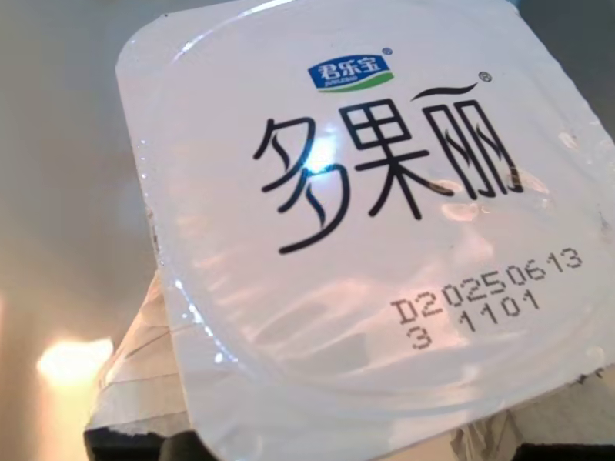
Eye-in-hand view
(1) Find the real distance, not the image one, between pixel (7, 349) and pixel (32, 399). I need it in meters.
Solution: 0.03 metres.
(2) Can you measure pixel (2, 383) to pixel (614, 49) (meters)?
Solution: 0.29 metres.
(3) checking depth order, pixel (41, 404) or pixel (614, 49) nearer the camera?
Solution: Pixel (614, 49).
(4) distance camera pixel (2, 383)
I need it in meters.
Solution: 0.23 metres.
